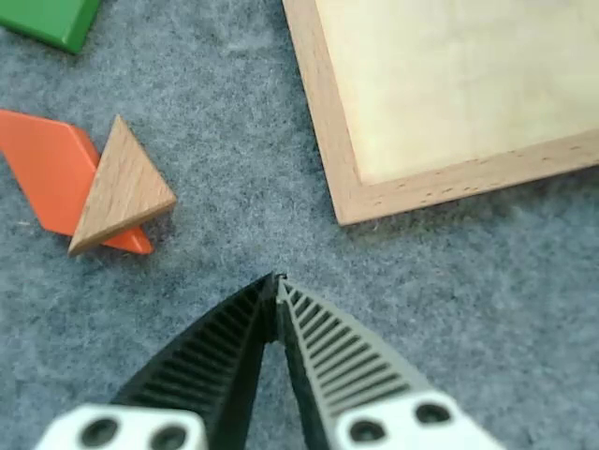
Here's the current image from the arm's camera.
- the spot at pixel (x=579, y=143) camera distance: 12.2 centimetres
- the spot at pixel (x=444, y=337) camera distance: 12.7 centimetres
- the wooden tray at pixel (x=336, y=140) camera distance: 12.6 centimetres
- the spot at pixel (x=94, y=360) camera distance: 14.2 centimetres
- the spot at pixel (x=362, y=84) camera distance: 13.1 centimetres
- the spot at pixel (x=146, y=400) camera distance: 8.1 centimetres
